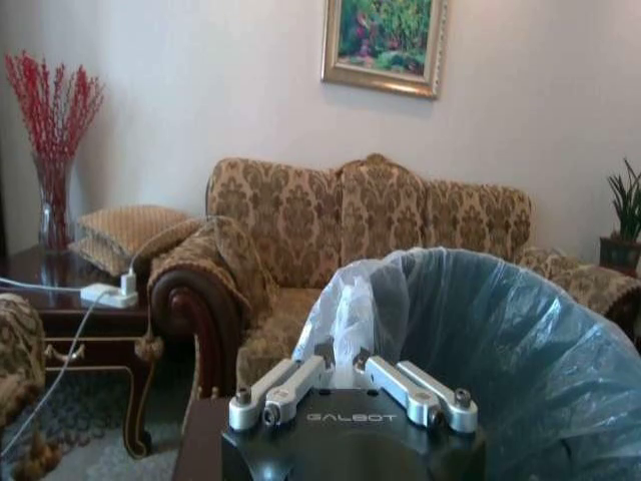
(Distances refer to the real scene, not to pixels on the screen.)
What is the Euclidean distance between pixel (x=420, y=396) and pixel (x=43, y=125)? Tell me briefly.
Around 7.2 feet.
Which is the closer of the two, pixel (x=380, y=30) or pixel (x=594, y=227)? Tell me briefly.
Pixel (x=380, y=30), I think.
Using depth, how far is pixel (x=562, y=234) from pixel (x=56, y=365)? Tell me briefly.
Approximately 10.6 feet.
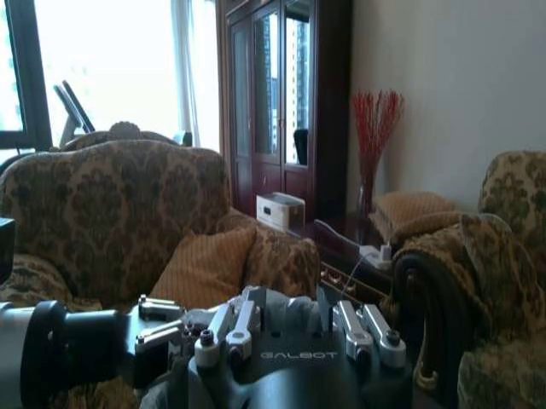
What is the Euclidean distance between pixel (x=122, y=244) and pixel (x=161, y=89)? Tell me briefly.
Around 7.9 feet.
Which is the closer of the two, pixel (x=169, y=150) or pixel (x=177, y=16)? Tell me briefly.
Pixel (x=169, y=150), I think.
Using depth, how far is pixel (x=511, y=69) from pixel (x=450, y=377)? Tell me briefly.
Approximately 4.5 feet.
